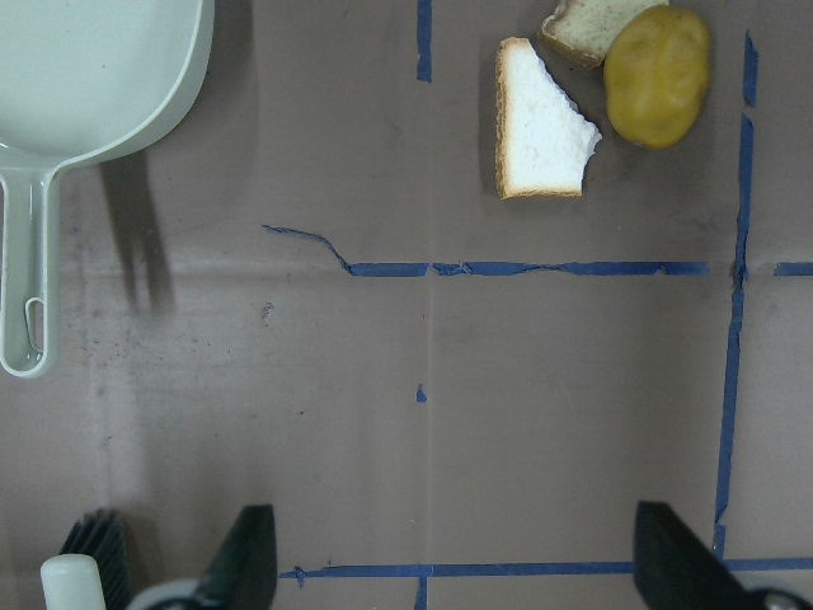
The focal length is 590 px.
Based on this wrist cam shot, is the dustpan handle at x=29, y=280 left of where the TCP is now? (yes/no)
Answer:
Yes.
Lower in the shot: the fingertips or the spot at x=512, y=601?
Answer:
The spot at x=512, y=601.
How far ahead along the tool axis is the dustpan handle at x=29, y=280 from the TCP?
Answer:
Approx. 0.204 m.
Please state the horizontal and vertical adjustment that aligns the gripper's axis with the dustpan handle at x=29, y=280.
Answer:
0.243 m left; 0.051 m up.
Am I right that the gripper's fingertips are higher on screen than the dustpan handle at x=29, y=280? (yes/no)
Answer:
No.
